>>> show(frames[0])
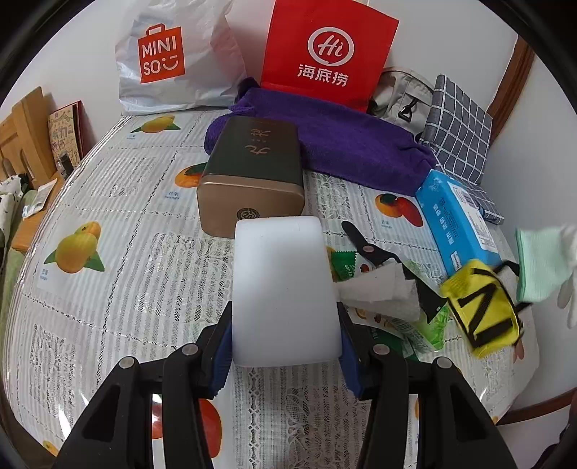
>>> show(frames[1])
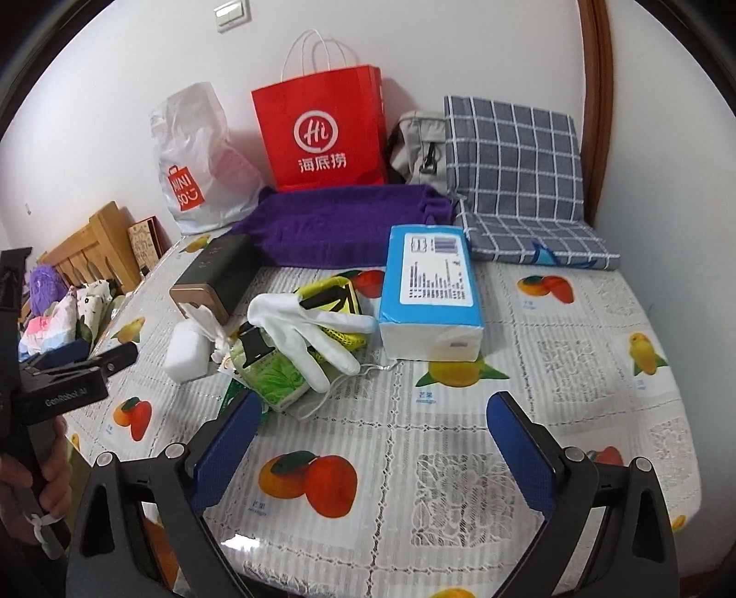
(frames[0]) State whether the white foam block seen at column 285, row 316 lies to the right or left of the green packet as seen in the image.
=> left
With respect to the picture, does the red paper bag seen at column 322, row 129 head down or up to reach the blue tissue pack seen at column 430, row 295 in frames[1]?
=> down
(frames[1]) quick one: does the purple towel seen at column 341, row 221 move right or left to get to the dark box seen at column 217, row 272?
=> left
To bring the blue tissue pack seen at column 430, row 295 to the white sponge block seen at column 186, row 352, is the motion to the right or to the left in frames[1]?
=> left
